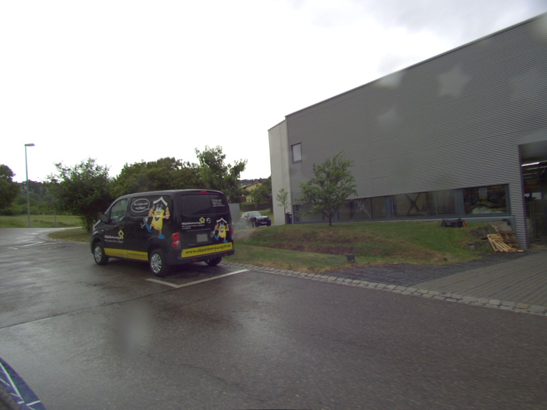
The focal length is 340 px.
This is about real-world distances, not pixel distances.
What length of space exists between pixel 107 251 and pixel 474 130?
16.3m

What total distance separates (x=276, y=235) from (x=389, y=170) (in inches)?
294

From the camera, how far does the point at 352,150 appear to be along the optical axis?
2144 centimetres

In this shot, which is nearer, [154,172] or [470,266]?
[470,266]

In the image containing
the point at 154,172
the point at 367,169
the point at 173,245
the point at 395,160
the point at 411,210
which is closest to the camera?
the point at 173,245

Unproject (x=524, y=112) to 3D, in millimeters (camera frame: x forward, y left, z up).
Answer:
(14594, -10835, 3881)

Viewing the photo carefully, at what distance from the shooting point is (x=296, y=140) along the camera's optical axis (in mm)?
25226

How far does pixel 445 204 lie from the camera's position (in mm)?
32765

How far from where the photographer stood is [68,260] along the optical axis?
9755 mm

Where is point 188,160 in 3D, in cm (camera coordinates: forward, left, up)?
(1436, 355, 183)

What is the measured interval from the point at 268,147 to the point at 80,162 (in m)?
16.9

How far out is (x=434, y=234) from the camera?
14.2 m

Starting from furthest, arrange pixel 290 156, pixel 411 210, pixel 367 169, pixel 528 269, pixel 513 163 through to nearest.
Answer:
1. pixel 411 210
2. pixel 290 156
3. pixel 367 169
4. pixel 513 163
5. pixel 528 269

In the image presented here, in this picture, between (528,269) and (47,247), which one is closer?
(528,269)

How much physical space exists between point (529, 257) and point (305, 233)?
9196 mm

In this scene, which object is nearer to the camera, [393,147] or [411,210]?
[393,147]

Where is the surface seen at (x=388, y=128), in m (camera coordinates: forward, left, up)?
(19.45, -6.59, 4.25)

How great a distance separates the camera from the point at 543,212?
70.8ft

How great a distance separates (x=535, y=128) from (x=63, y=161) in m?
22.6

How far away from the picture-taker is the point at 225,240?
25.7 feet

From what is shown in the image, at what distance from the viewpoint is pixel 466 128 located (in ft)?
53.6

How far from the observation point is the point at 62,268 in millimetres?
8555

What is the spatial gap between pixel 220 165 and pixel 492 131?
12695 mm
